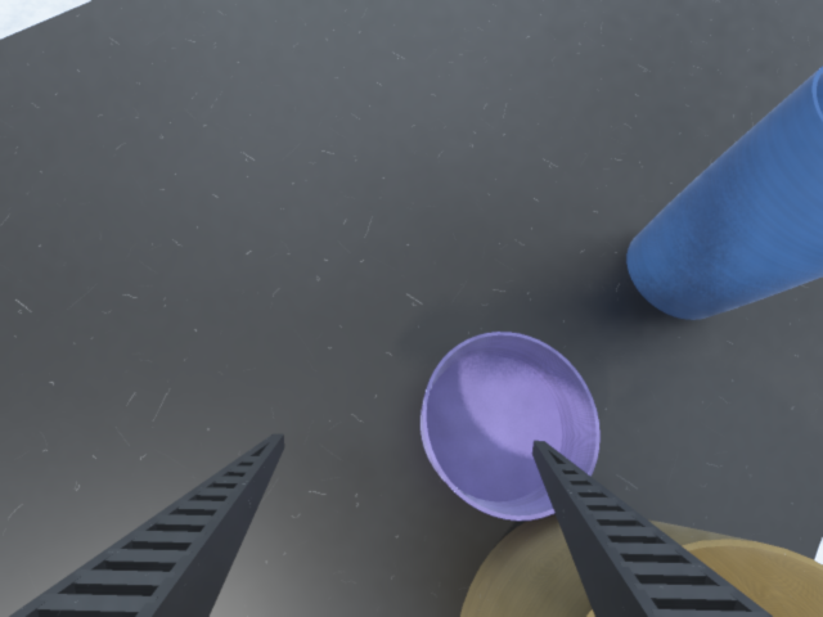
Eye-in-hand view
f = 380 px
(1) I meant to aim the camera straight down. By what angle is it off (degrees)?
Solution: 22
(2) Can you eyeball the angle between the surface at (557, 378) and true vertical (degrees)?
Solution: 5
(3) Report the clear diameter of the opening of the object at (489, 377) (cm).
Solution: 9.8
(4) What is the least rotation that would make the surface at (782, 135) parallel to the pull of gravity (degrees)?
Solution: 0
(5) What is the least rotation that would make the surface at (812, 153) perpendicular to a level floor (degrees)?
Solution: 0
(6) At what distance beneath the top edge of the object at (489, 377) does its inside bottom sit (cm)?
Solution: 3.6
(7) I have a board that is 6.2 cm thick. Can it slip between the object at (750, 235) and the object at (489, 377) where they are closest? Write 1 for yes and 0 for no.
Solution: 1
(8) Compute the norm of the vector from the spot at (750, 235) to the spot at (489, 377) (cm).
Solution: 16.9
